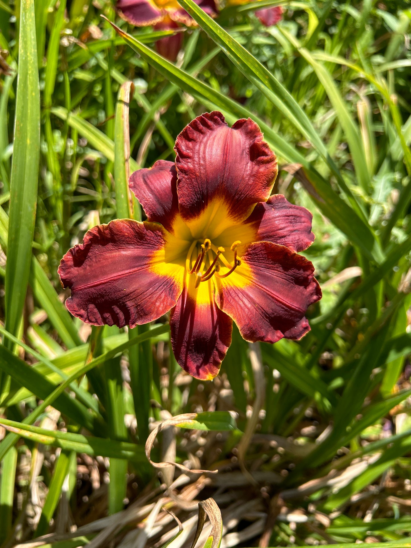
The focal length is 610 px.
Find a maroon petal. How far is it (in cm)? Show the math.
Location: (221, 172)
Edge pixels: (207, 237), (238, 120)
Size in pixels = sqrt((238 - 207)**2 + (237 - 120)**2) = 121 px
Actual size ~ 5.7 cm
Depth = focal length * actual size / size in pixels = 610 * 5.7 / 121 = 28.7 cm
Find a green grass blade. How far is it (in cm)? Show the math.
Location: (274, 141)
Edge pixels: (112, 23), (379, 255)
Size in pixels = sqrt((379 - 112)**2 + (255 - 23)**2) = 354 px
Actual size ~ 19.8 cm
Depth = focal length * actual size / size in pixels = 610 * 19.8 / 354 = 34.1 cm
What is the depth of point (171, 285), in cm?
29.2
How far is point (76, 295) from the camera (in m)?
0.27
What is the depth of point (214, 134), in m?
0.29
